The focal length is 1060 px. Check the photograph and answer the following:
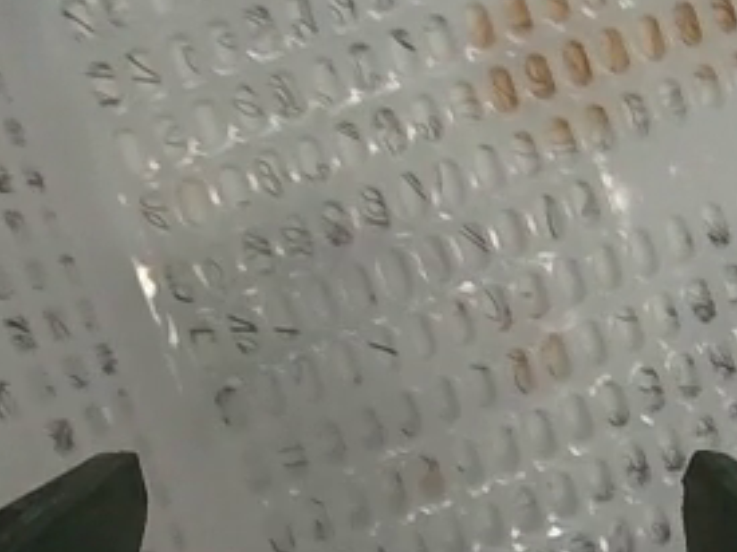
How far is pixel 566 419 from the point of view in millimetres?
255

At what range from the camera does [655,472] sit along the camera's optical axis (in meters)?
0.256

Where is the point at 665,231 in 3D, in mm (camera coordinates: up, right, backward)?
(11, 73, -257)

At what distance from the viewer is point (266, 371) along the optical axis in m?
0.252

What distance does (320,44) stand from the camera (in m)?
0.253

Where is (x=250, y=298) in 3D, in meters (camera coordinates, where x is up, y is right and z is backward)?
(-0.006, -0.028, -0.252)

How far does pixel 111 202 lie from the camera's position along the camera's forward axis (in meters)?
0.251

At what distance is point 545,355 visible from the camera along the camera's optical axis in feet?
0.837

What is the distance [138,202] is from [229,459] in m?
0.064

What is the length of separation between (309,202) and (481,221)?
41mm

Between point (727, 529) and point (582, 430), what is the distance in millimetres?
131

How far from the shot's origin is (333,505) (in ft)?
0.829

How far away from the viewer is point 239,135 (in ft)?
0.828

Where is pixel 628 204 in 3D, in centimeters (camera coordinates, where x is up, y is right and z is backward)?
(1.7, 6.4, -25.6)

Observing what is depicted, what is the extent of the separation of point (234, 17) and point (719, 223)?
0.127 metres

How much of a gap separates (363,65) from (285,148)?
27 mm

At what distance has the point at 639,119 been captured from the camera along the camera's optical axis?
0.842 feet

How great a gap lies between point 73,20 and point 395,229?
8.9 cm
